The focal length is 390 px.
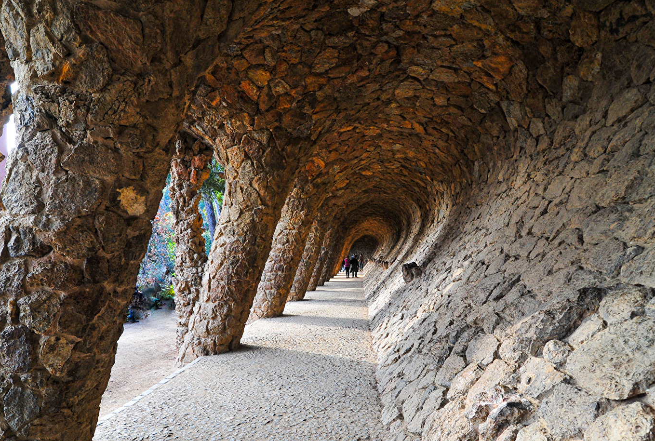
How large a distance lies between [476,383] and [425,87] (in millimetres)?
3854

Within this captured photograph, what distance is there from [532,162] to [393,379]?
8.87 feet

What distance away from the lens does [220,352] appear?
5.16 meters

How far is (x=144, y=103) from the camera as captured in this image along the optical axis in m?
2.11

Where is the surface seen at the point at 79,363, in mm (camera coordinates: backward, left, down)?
(-2134, 1359, 789)

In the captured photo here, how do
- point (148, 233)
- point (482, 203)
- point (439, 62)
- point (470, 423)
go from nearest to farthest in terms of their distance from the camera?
point (470, 423) → point (148, 233) → point (439, 62) → point (482, 203)

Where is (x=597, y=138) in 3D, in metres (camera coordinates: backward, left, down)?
(-3.08, -2.16, -0.65)

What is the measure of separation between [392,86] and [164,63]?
344 cm

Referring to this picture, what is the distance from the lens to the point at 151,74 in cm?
209

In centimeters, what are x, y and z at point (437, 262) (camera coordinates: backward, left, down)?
(-589, -169, 65)

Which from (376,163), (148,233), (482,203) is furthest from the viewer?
(376,163)

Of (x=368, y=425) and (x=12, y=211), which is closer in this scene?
(x=12, y=211)

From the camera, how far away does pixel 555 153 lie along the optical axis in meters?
3.70

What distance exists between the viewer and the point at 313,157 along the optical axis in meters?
7.66

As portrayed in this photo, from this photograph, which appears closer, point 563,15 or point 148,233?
point 148,233

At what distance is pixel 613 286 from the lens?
1.95 metres

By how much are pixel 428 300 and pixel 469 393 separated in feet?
7.87

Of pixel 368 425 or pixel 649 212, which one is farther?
pixel 368 425

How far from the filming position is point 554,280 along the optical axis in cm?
246

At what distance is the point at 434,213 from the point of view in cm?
971

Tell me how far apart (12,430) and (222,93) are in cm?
358

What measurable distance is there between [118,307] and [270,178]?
3.12m

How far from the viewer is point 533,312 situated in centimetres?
234
